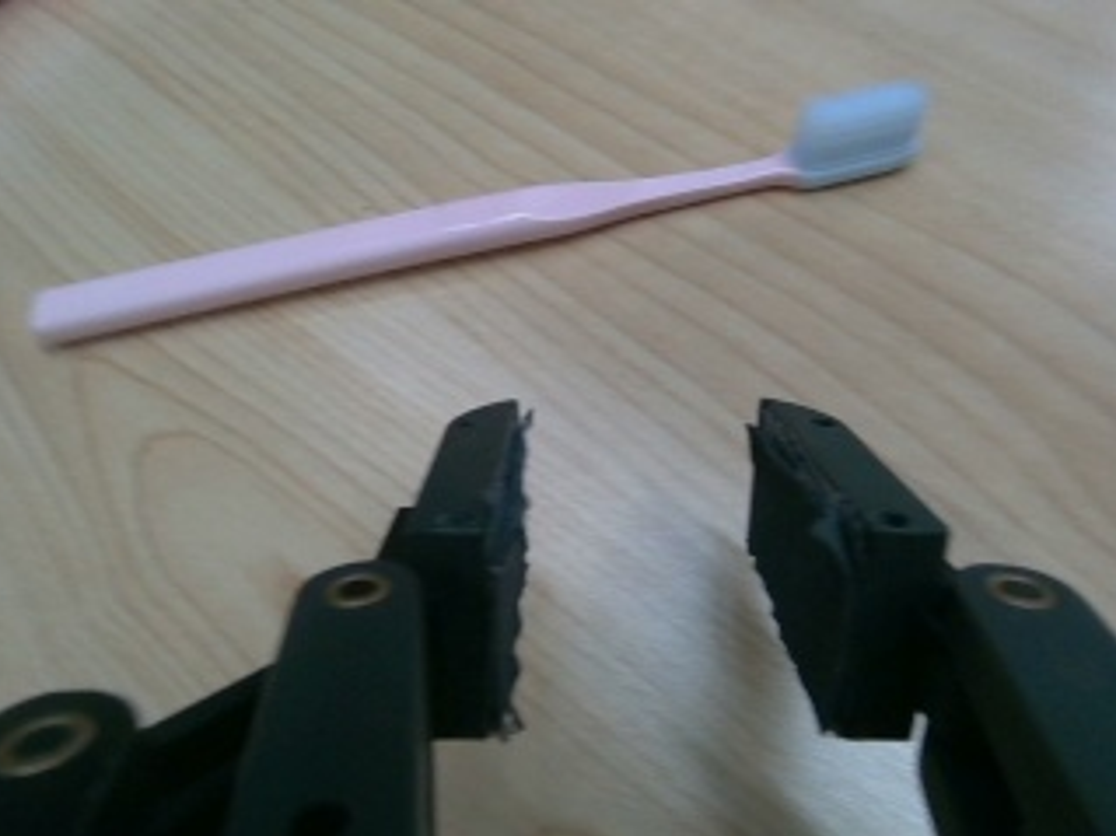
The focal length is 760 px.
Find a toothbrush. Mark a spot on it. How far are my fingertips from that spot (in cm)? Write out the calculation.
Where the fingertips would meet: pixel (631, 477), depth ≈ 11.2 cm
Toothbrush: pixel (855, 141), depth ≈ 15.6 cm
Ahead = object depth - fingertip depth = 15.6 - 11.2 = 4.4 cm
Right of the fingertips ≈ 5.0 cm
Down from the fingertips ≈ -6.6 cm
Total distance = √(ahead² + right² + down²) = √(4.4² + 5.0² + (-6.6)²) = 9.4 cm
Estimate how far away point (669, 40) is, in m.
0.192
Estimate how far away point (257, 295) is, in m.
0.157
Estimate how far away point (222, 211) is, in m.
0.173
